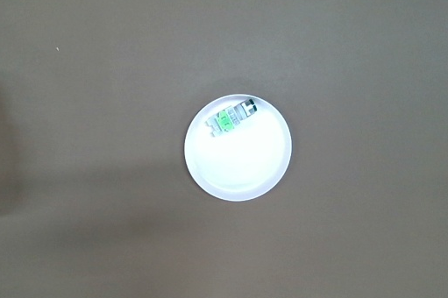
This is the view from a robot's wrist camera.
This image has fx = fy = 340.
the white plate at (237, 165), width ~18.5 cm.
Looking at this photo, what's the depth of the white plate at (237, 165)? ~60.5 cm.
